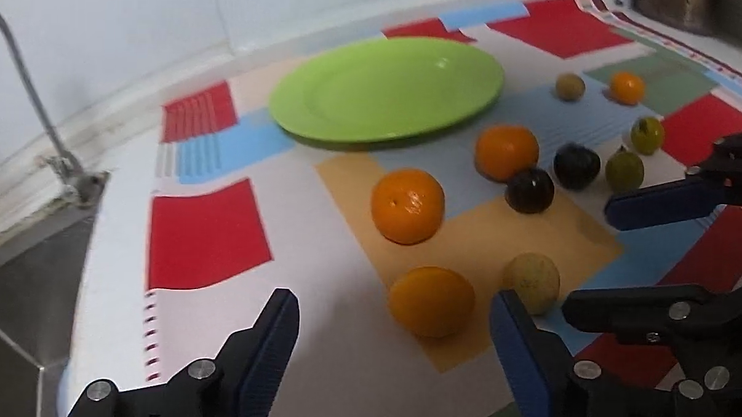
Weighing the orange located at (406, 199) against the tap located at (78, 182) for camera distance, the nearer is the orange.
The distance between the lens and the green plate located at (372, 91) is 13.9 inches.
